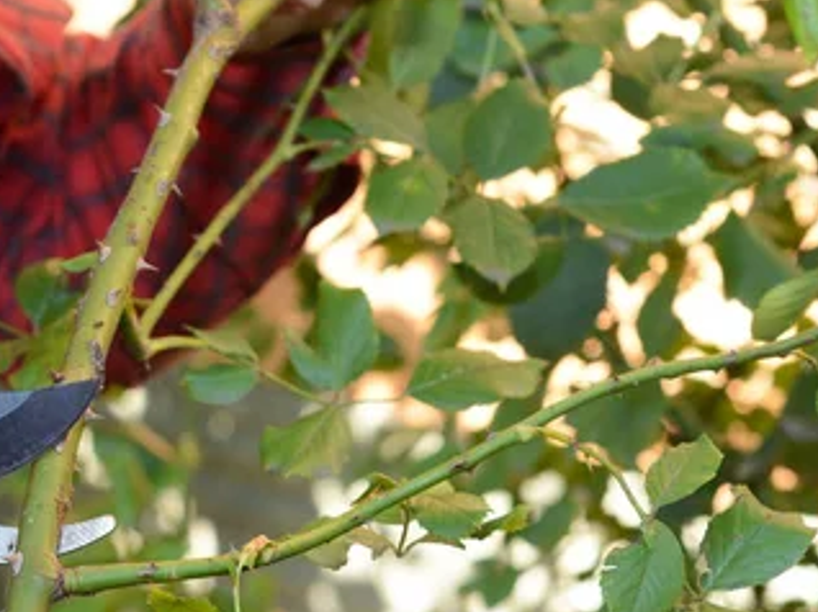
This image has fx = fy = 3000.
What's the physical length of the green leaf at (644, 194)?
2.0 inches
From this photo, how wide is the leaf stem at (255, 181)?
0.2 inches
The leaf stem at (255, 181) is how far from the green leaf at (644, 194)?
4.8 inches
